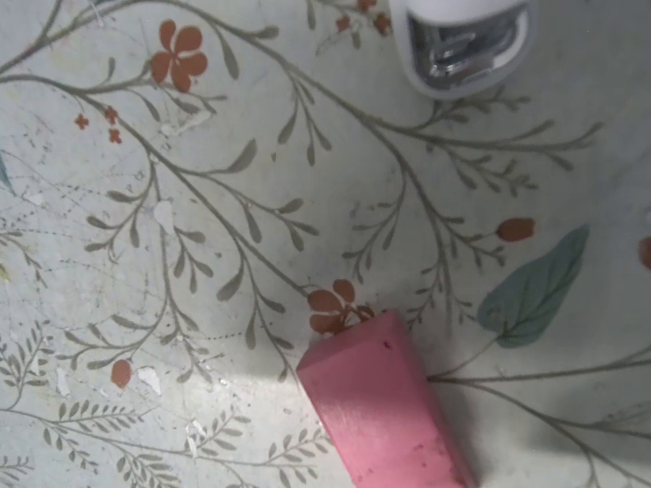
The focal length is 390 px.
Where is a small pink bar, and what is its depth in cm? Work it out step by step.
Position in the image: (361, 370)
Endpoints: (344, 463), (443, 418)
Size in pixels = sqrt((443 - 344)^2 + (463 - 418)^2) = 109 px
Physical size: about 2.9 cm
Distance from the camera = focal length * physical size / size in pixels = 390 * 2.9 / 109 = 10.4 cm
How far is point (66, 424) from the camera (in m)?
0.14
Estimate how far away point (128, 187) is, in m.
0.11
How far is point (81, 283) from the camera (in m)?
0.12
